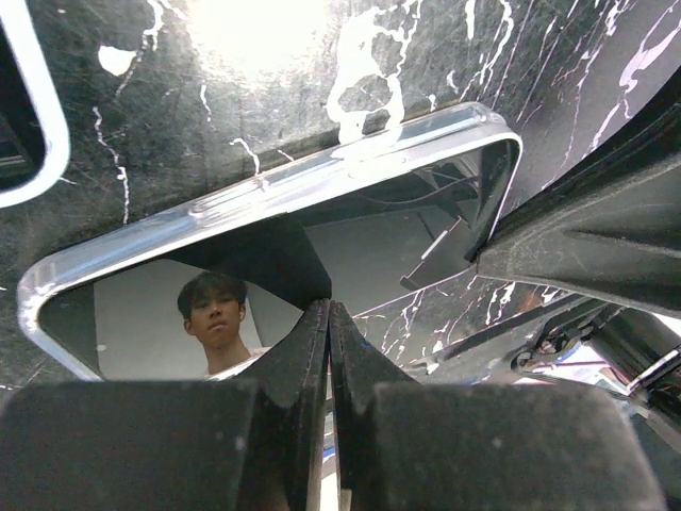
what is distance of the point at <405, 388> to the camera
Answer: 3.3 cm.
Which has the larger distance to the camera, the point at <250, 99> or the point at <521, 244>?
Answer: The point at <521, 244>.
Looking at this photo, what's the depth of the point at <567, 233>?
Answer: 15.0 cm.
In terms of distance to the camera, which is greater: the point at <28, 122> or the point at <250, 340>?
Answer: The point at <250, 340>.
In this photo, does the point at <235, 243> lie less than 8 cm from the point the shot was taken from? Return a boolean.
Answer: False
Using depth, how far is the point at <250, 99> from the point at <250, 340>?
Answer: 8.9 cm.
